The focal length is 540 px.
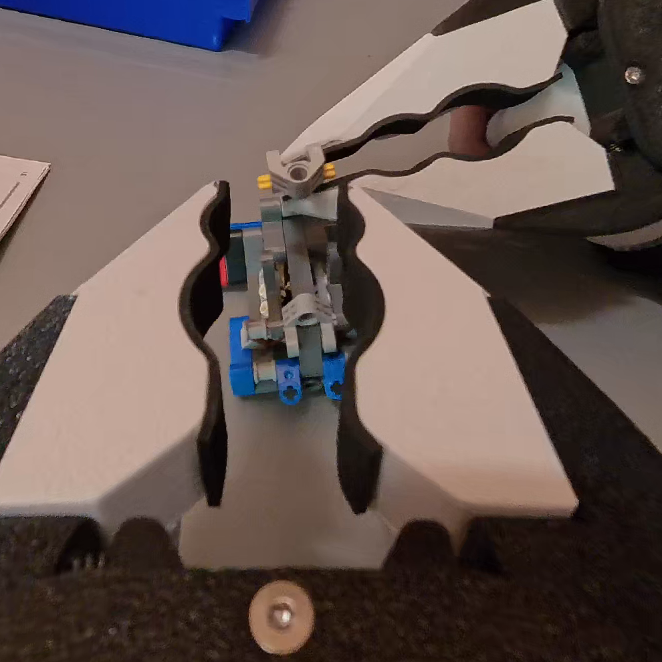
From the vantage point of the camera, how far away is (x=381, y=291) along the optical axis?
0.10 metres

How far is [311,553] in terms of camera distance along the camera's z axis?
182 millimetres

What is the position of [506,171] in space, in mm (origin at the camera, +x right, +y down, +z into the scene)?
(53, -51, 164)

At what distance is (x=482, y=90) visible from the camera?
0.16 metres

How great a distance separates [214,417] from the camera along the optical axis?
0.07 m

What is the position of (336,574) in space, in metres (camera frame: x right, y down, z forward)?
(0.000, 0.023, 0.057)

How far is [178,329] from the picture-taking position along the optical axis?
0.286 feet

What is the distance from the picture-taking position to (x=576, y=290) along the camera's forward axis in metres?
0.26

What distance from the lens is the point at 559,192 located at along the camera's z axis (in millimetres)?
167

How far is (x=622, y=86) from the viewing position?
166 mm

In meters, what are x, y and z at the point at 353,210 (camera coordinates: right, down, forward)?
(0.004, -0.029, 0.121)

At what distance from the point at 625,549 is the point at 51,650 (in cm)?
5.9

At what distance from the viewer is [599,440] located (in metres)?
0.08
